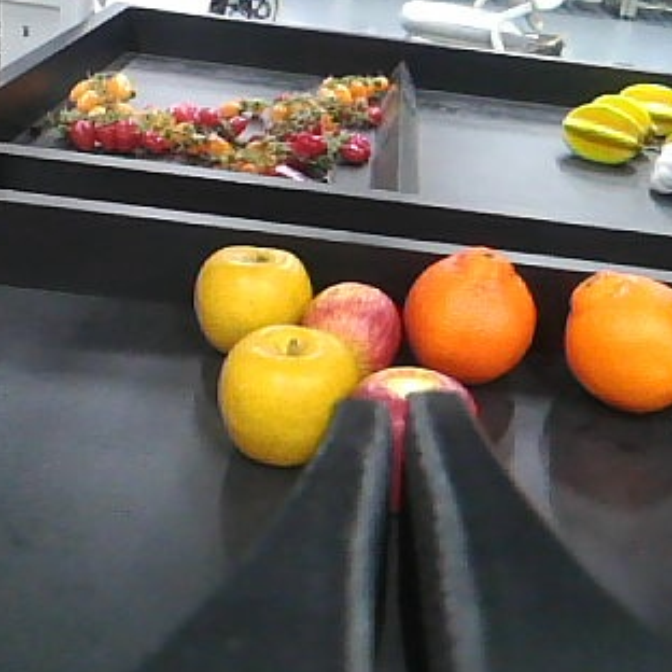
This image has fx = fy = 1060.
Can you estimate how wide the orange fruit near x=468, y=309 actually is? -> Around 89 millimeters, I'd say.
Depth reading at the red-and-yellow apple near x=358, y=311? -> Estimated at 698 millimeters.
